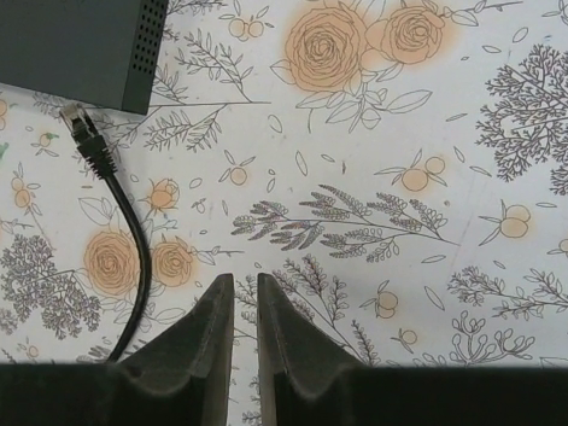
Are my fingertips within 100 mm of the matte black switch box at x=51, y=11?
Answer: No.
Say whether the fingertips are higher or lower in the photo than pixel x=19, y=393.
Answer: Higher.
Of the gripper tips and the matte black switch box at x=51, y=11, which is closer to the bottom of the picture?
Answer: The gripper tips.
